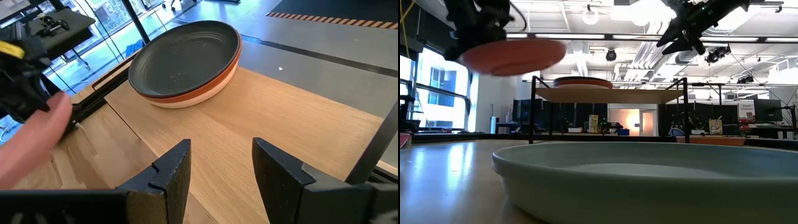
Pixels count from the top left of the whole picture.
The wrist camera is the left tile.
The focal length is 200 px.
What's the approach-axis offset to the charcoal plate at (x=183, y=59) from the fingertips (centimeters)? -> 28.8 centimeters
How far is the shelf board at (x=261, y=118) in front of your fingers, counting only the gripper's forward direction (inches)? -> 5.8 inches
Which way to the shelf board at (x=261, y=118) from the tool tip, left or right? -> right
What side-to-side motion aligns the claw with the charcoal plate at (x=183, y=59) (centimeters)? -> left by 4.7 centimeters
